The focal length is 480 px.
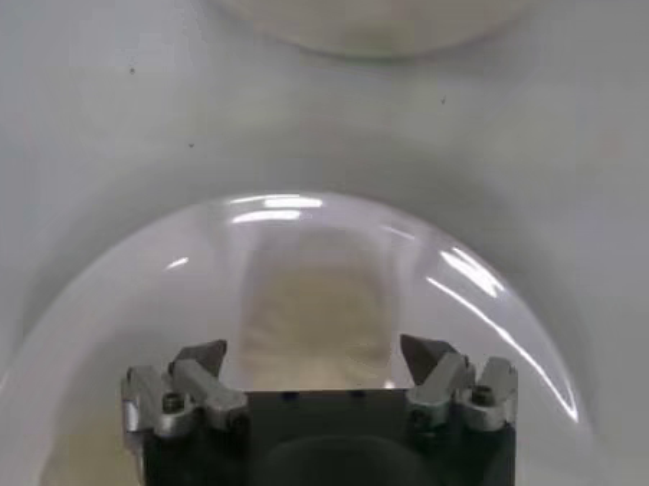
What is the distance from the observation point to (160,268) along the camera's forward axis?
9.84 inches

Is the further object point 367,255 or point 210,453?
point 367,255

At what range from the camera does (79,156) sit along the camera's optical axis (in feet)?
0.902

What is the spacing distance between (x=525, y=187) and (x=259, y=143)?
16.2 centimetres

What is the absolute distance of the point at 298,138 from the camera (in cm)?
28.5

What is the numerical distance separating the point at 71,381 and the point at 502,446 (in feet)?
0.703

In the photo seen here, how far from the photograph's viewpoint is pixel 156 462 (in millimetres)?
130

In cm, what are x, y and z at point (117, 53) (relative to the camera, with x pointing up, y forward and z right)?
(11.6, 28.4, -12.7)

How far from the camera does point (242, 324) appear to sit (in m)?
0.262

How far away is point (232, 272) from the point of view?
0.259m

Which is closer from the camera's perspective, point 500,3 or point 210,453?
point 210,453

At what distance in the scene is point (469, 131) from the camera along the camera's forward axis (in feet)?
0.957

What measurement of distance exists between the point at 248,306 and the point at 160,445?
12.9cm

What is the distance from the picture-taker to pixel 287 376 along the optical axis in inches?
10.34

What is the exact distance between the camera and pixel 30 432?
0.237m

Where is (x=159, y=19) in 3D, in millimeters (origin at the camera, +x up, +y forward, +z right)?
(138, 288, -102)

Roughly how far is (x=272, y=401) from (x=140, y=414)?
43 mm

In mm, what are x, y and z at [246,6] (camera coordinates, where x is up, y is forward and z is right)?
(146, 291, -48)

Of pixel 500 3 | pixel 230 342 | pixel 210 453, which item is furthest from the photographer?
pixel 500 3

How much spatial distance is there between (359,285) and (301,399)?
0.113 m

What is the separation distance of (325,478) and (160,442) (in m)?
0.051

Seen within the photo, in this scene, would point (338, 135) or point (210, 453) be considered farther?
point (338, 135)

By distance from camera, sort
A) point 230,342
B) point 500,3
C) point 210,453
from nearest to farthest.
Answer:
point 210,453 < point 230,342 < point 500,3
